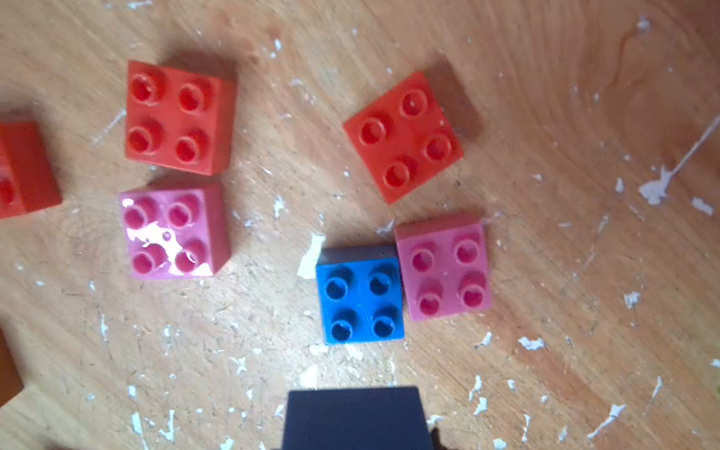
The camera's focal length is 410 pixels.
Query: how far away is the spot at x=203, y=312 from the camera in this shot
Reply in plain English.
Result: The range from the camera to the spot at x=203, y=312 is 0.178 m.
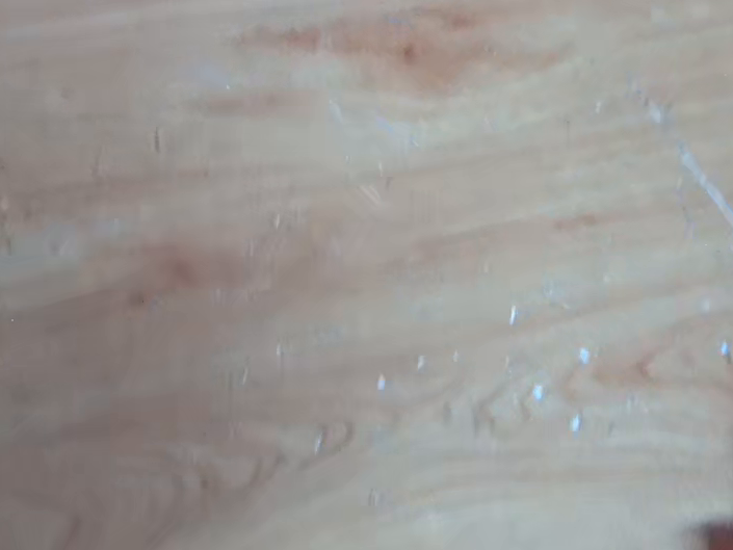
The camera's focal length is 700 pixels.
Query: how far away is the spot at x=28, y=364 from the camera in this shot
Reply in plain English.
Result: The range from the camera to the spot at x=28, y=364 is 0.262 m.
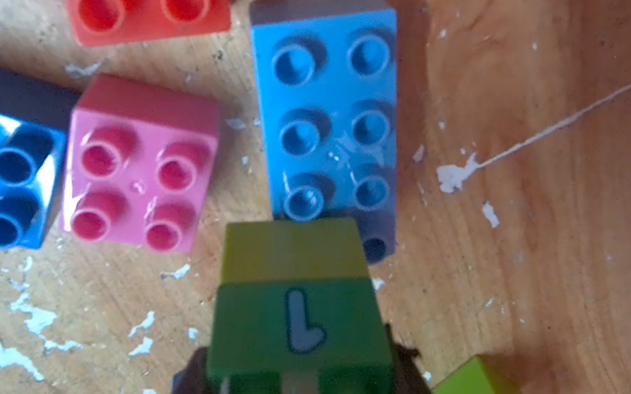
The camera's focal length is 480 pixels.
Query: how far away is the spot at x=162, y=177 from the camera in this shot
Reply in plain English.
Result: The range from the camera to the spot at x=162, y=177 is 0.105 m.
